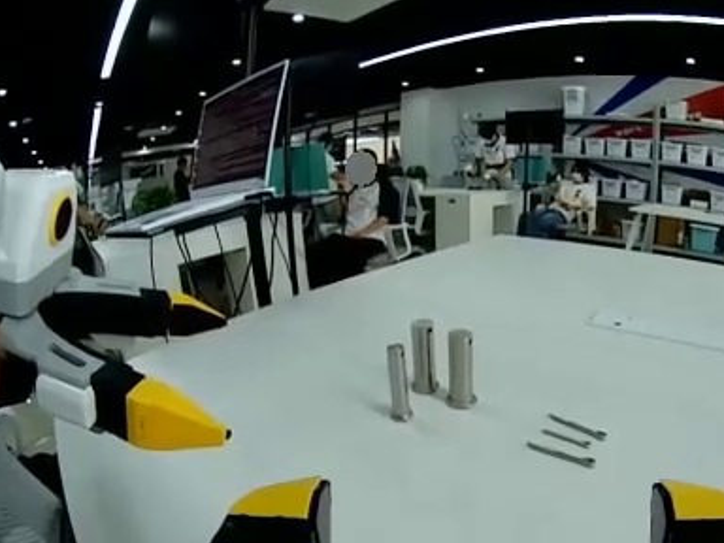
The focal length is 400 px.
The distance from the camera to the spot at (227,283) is 2.43 m.
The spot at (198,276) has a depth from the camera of 2.52 m.
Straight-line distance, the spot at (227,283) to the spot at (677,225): 4.79 m.
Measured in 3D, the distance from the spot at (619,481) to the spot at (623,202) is 5.31 m.
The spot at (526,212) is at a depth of 3.91 m.
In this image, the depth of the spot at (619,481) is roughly 0.19 m.
